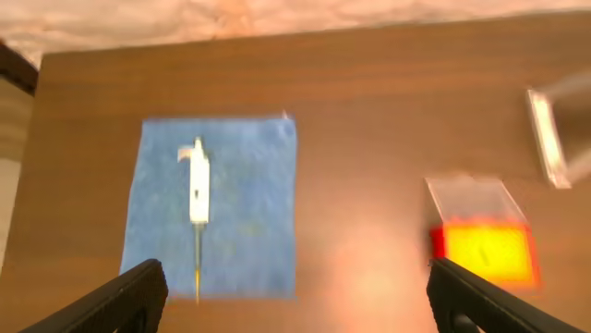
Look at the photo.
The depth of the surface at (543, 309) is 46 cm.
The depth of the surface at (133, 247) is 51 cm.
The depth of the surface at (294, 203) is 52 cm.
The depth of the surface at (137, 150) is 55 cm.
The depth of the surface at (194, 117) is 57 cm.
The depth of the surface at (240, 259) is 49 cm.
